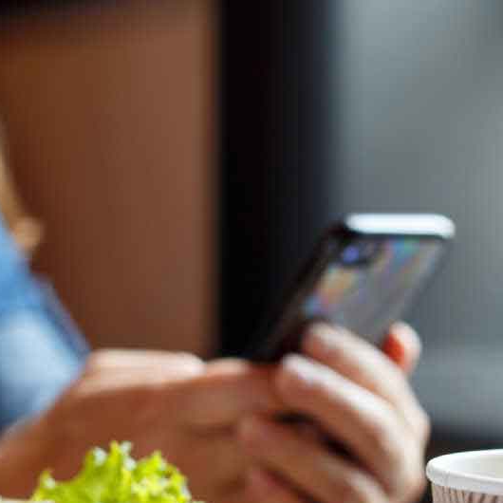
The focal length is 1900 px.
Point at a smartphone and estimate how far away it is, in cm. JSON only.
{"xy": [357, 278], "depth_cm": 86.1}
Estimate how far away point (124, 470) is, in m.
0.717
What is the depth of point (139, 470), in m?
0.718
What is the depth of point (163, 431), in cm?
100.1
